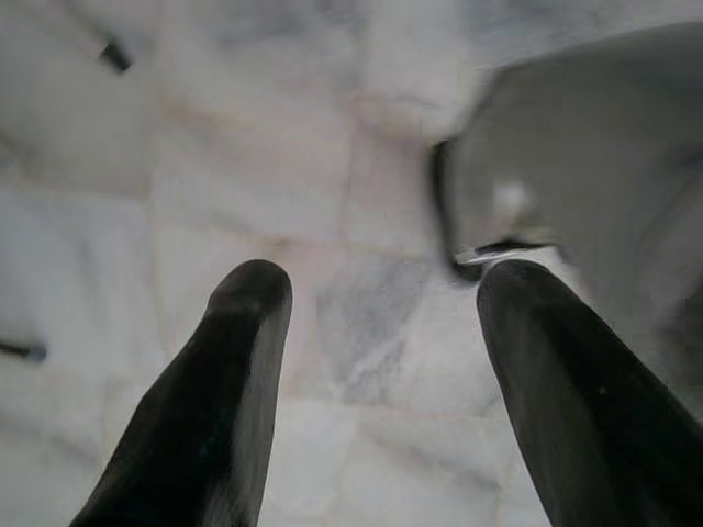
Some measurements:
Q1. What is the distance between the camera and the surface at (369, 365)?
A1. Around 24.7 in

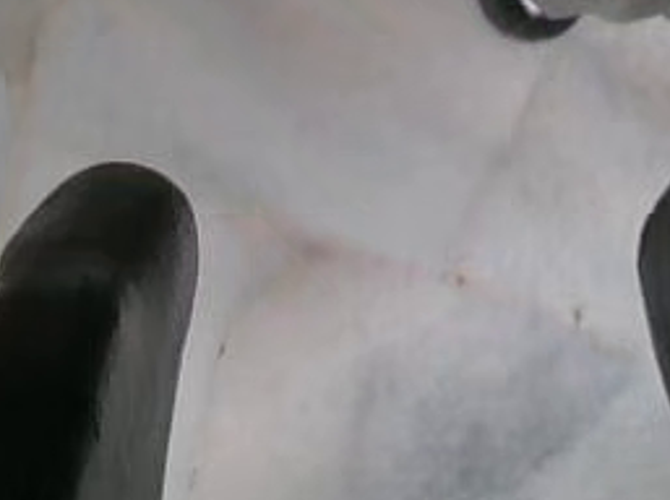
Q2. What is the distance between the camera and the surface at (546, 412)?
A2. Around 25.4 in

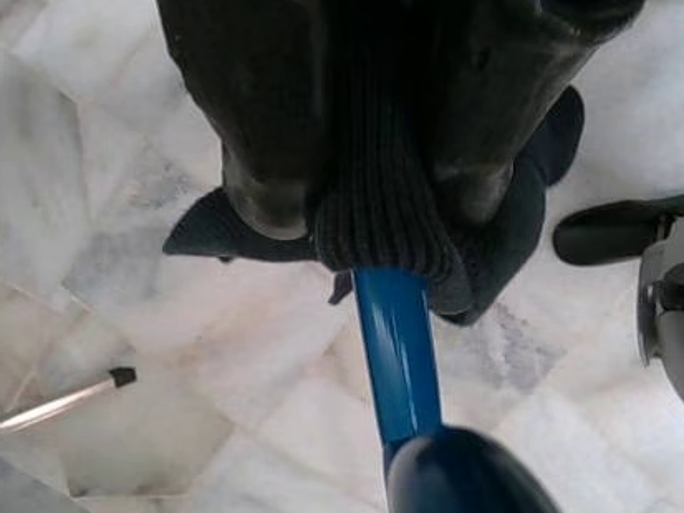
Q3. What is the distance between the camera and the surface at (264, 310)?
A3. Around 33.7 in

